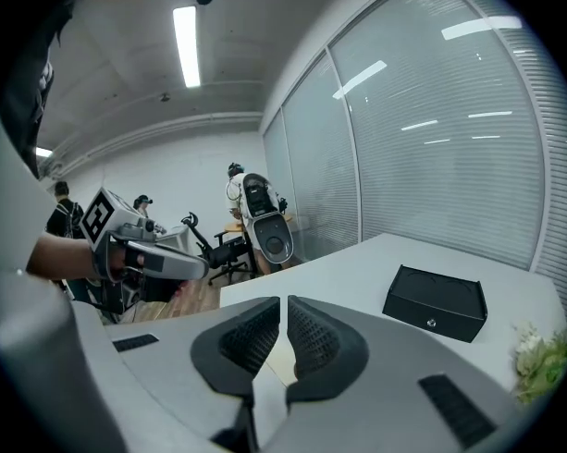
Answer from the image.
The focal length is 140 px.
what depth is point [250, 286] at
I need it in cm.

53.0 cm

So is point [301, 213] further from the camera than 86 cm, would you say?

Yes

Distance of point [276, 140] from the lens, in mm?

2242 mm

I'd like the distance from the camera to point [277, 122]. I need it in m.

2.004 m

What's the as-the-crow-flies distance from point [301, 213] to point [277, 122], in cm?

155.6 cm

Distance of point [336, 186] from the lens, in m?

1.245 m

